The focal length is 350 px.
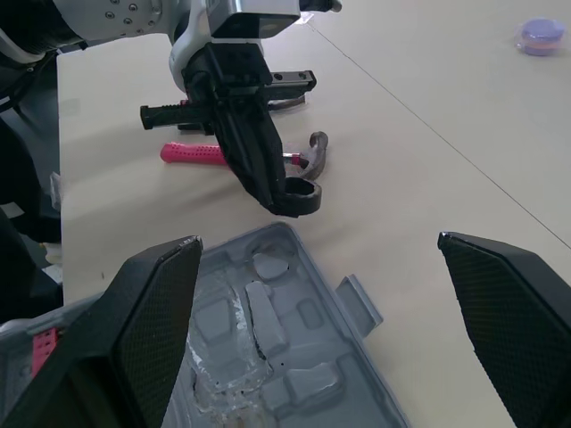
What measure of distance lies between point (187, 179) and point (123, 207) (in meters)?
0.070

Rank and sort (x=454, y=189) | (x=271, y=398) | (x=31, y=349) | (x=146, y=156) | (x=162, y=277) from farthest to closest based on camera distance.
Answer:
(x=146, y=156) > (x=454, y=189) > (x=31, y=349) > (x=271, y=398) > (x=162, y=277)

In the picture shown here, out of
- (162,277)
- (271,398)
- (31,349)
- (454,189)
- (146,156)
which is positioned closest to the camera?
(162,277)

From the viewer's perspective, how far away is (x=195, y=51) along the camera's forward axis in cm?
22.0

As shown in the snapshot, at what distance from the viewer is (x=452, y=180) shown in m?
0.338

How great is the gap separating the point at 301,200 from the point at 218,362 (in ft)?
0.422

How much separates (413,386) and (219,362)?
0.131 meters

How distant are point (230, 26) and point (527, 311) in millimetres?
188

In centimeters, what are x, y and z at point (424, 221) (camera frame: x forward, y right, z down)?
(30.9, 12.3, 0.6)

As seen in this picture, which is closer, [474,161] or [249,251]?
[249,251]

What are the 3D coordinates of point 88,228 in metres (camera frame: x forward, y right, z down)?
(0.343, -0.193, 0.014)

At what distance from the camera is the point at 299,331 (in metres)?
0.249

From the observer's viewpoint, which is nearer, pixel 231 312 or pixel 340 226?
pixel 231 312

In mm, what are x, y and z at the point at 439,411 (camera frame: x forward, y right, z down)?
(215, 96, 122)

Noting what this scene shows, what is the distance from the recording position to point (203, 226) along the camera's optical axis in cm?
33.0

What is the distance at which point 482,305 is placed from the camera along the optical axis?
81mm

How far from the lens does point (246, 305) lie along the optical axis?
0.268 meters

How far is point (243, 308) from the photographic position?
0.872ft

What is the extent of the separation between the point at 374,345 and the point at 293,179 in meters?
0.129

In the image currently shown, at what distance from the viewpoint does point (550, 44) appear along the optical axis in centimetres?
43.8

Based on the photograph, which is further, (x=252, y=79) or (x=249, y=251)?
(x=249, y=251)

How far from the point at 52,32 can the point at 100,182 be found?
16.8 centimetres

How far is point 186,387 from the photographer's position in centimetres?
23.2
